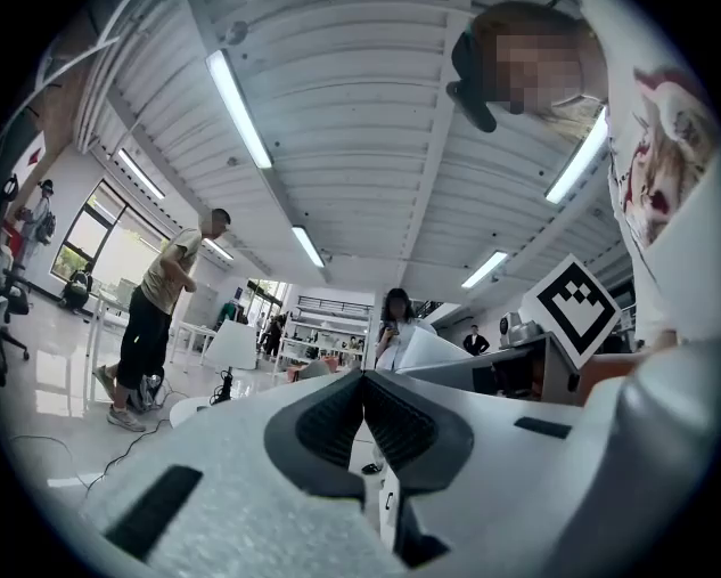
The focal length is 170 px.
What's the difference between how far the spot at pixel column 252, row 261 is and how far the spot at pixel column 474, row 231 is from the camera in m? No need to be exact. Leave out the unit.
2.0

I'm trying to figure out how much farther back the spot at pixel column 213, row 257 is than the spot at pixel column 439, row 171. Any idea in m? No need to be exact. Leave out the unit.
2.7

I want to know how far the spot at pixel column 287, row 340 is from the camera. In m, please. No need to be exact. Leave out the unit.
3.8

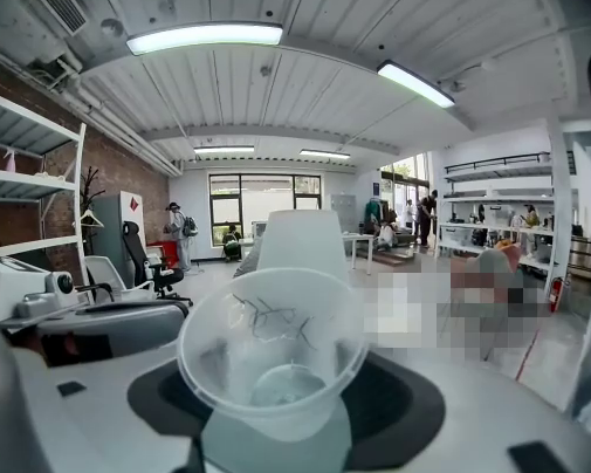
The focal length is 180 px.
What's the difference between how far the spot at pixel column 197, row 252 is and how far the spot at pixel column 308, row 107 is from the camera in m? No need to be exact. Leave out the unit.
2.0

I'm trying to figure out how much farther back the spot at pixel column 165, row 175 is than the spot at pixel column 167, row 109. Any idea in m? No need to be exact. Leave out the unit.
2.0

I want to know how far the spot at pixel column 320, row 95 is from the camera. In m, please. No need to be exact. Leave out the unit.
2.3

